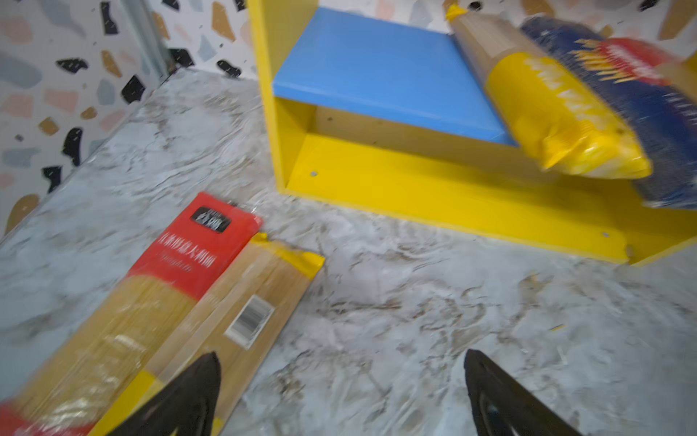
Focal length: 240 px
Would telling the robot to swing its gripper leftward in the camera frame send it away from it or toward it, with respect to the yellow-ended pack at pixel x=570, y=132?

Away from it.

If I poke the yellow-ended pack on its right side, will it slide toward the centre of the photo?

Yes.

